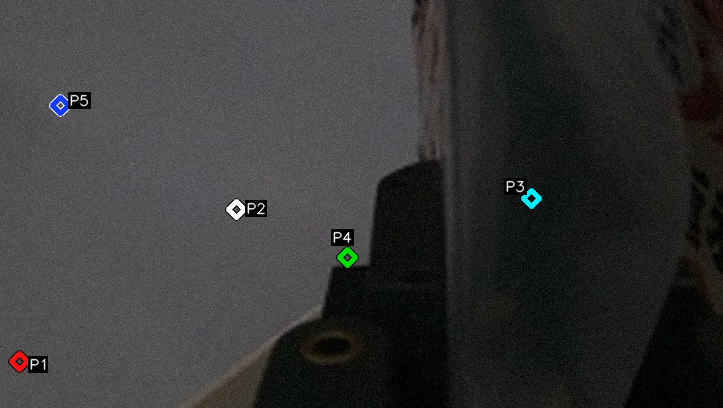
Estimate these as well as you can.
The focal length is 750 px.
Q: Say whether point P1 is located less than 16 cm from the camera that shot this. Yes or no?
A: no
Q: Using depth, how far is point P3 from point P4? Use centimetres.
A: 27 cm
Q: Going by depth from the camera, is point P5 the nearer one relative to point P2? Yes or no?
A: no
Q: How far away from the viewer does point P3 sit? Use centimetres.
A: 6 cm
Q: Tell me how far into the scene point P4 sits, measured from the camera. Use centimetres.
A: 33 cm
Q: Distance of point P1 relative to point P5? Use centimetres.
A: 16 cm
